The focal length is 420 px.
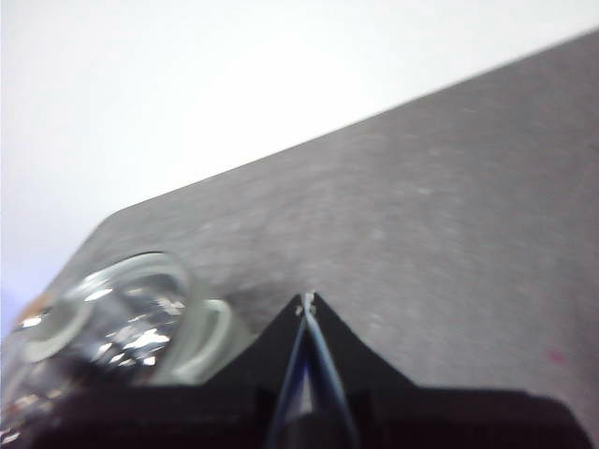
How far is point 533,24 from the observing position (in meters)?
0.639

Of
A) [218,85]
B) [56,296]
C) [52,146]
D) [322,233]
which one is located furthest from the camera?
[52,146]

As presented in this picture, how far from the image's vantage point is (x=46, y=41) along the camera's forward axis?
80.0cm

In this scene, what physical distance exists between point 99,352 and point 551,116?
0.608m

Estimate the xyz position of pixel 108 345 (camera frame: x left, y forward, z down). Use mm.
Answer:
(225, 479, 138)

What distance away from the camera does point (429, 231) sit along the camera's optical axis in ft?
1.584

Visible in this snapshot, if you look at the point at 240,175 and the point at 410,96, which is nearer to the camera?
the point at 410,96

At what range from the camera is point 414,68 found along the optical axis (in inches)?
28.17

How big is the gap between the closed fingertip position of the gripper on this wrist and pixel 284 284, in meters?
0.409

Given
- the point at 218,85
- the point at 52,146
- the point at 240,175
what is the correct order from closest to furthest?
the point at 218,85 → the point at 240,175 → the point at 52,146

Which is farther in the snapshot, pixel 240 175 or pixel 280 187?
pixel 240 175

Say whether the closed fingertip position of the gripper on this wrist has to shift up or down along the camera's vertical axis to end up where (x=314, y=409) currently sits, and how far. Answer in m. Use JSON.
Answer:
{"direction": "down", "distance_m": 0.025}

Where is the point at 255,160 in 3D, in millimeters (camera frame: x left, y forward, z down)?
(110, 889, -133)

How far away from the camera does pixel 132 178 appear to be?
99.4 cm

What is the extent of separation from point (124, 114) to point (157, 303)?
55.3 cm

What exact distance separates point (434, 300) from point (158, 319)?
30.7cm

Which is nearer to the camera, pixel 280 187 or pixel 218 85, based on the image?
pixel 280 187

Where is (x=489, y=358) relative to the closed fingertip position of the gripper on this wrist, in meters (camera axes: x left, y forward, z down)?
(-0.147, 0.209, 0.084)

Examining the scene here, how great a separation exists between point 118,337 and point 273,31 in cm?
53.6

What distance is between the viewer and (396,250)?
486 millimetres

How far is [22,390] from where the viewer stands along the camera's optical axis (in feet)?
1.393

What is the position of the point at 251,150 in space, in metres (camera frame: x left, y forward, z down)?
(0.117, 0.884, -0.154)

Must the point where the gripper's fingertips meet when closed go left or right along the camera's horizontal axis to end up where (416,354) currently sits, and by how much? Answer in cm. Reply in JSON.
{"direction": "right", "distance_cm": 9.8}

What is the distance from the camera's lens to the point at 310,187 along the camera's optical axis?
69.0 cm

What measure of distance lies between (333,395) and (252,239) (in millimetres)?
579

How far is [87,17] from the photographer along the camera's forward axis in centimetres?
75.6

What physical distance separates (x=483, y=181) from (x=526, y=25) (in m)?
0.312
